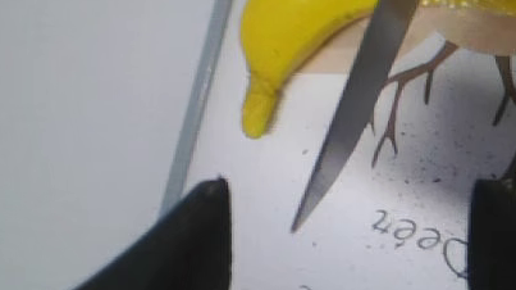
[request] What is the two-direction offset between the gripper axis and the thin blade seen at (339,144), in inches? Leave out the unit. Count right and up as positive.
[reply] [-0.1, -1.8]
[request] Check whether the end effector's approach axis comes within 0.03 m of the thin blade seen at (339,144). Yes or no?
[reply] no
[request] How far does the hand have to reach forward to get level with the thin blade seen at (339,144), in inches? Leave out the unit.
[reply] 4.8
